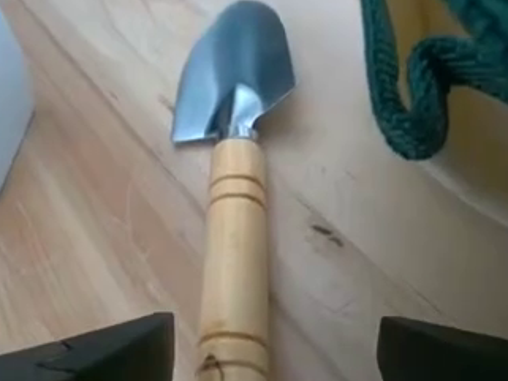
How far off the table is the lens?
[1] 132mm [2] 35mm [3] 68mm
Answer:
[1] 132mm
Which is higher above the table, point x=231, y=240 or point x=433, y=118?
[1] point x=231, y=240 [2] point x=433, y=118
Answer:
[2] point x=433, y=118
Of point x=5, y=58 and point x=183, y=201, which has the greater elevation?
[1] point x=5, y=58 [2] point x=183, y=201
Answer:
[1] point x=5, y=58
